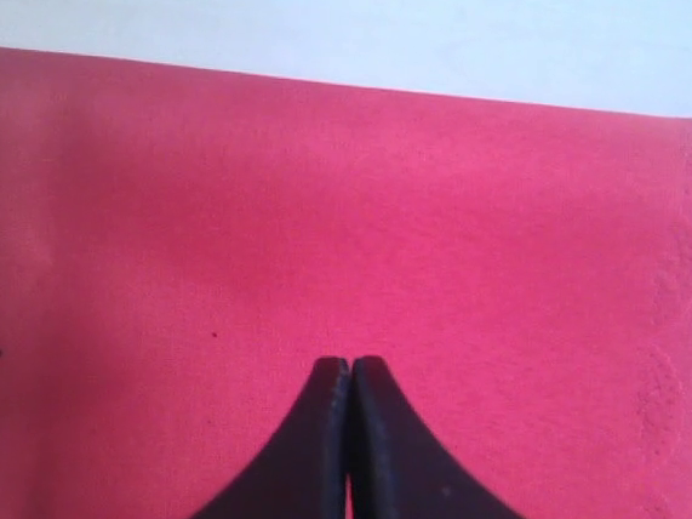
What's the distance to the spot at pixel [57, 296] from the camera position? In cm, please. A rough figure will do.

17 centimetres

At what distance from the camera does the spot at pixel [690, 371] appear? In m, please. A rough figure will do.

0.17 metres

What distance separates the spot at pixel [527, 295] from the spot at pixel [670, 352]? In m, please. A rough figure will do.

0.04 metres

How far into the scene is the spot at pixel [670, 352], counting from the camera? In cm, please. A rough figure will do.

17 centimetres

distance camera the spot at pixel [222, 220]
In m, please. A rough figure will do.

0.17 metres

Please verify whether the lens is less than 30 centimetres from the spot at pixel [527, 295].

Yes

